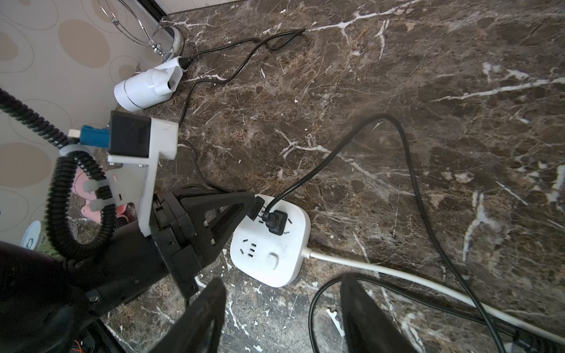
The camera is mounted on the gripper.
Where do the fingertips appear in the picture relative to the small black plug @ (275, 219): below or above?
Below
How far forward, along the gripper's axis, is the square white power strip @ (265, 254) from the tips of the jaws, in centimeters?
11.9 cm
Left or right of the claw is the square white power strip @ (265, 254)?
Left
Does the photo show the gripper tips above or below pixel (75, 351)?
Above
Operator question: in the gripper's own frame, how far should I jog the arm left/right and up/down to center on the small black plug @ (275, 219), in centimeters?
Left: 0.9 cm, then down: 6.8 cm
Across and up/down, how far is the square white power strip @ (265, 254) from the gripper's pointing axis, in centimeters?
Left: 2.1 cm, then down: 10.6 cm
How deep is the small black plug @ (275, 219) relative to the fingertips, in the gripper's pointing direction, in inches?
5.3 in
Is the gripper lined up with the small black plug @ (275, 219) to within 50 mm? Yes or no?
No
